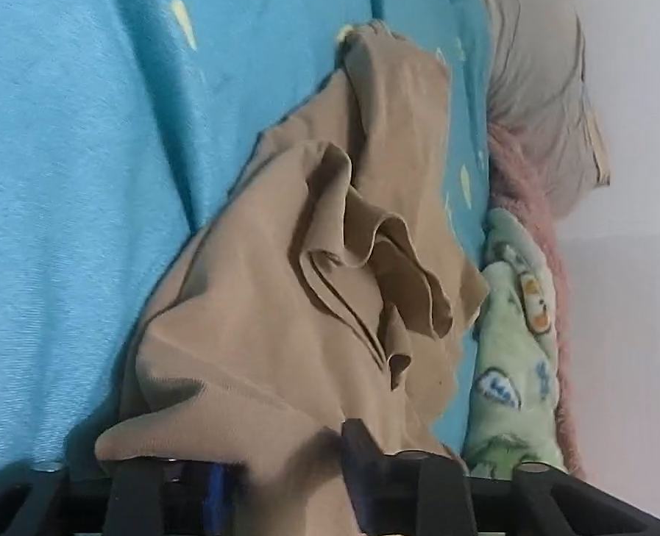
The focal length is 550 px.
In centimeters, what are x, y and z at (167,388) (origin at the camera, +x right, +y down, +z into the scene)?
(-3.9, 2.9, 12.6)

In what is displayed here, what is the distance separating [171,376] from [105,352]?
0.071 ft

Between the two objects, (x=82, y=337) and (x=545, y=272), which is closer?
(x=82, y=337)

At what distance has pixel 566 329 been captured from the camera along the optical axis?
37.08 inches

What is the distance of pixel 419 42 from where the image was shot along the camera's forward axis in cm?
57.3

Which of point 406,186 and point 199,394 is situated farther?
point 406,186

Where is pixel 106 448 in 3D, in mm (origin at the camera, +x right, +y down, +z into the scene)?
(-46, 37, 104)

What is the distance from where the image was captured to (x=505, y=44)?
3.042 ft

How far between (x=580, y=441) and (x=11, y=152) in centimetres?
111.0

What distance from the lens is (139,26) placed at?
15.4cm

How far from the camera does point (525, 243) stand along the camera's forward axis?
0.844 meters

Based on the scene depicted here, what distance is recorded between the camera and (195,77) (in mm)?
178

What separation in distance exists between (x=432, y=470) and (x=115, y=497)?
5.7cm

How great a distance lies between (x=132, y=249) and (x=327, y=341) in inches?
3.11

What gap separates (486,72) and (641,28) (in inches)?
19.69

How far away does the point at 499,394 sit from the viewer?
0.698 metres

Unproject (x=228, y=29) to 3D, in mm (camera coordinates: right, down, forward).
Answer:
(-41, -100, 211)

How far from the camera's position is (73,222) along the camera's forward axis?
13.0 centimetres

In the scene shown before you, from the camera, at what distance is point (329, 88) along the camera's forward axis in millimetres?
283

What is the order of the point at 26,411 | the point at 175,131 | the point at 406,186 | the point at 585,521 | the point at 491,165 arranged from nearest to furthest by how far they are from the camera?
the point at 585,521 < the point at 26,411 < the point at 175,131 < the point at 406,186 < the point at 491,165

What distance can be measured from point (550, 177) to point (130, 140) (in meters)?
1.127

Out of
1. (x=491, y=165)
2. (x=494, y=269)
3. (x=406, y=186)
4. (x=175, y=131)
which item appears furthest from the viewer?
(x=491, y=165)

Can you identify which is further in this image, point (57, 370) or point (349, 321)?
point (349, 321)
